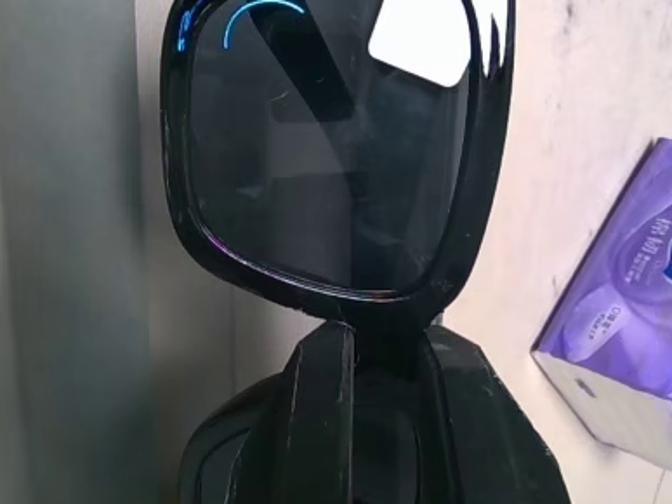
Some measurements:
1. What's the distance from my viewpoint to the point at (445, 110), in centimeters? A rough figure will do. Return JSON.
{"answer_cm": 11}
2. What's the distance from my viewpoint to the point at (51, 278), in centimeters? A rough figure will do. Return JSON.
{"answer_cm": 14}
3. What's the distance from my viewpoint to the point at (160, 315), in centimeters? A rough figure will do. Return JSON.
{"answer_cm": 17}
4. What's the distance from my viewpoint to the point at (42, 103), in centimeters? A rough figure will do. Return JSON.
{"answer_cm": 13}
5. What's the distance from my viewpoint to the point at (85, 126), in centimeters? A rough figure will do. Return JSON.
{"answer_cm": 13}
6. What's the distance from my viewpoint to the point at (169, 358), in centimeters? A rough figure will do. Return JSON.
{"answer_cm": 17}
